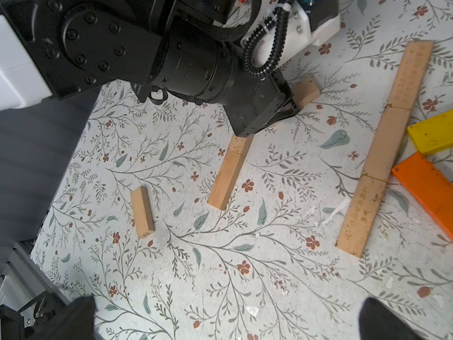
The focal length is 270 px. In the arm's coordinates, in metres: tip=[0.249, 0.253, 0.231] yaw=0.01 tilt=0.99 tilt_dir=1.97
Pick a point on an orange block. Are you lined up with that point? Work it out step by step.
Orange block: pixel (447, 203)
Where the gripper would land if it went straight down: (339, 299)
Error right in the picture ≈ 0.105 m
Error up in the picture ≈ 0.074 m
Picture right, in the arm's axes = (cos(yaw), sin(yaw)) = (cos(0.01), sin(0.01)) = (1.000, 0.010)
Picture up, in the arm's axes = (-sin(yaw), cos(yaw)) = (-0.010, 1.000)
Move = error right × picture right + error up × picture up = 0.105 × (1.000, 0.010) + 0.074 × (-0.010, 1.000) = (0.104, 0.075) m
New position = tip + move = (0.249, 0.253) + (0.104, 0.075) = (0.353, 0.328) m
Length of the move = √(0.104² + 0.075²) = 0.128 m
Lined up (within 0.02 m)? 0.128 ≥ 0.02, so no
